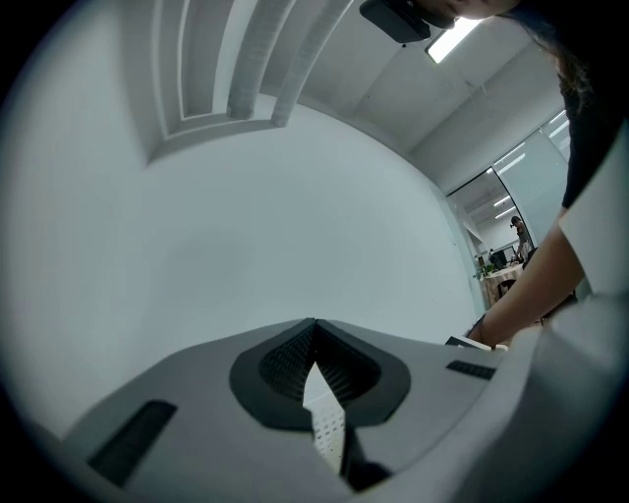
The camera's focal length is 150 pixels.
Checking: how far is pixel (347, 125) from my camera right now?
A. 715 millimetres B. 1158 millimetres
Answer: B
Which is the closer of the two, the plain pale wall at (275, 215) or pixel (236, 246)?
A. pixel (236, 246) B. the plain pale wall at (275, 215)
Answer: A
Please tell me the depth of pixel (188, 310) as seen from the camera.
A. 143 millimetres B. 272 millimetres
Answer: B
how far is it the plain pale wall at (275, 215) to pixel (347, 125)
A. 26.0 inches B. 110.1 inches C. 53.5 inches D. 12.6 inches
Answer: C
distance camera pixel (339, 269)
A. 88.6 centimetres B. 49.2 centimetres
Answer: B
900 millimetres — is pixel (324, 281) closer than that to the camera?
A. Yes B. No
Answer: A
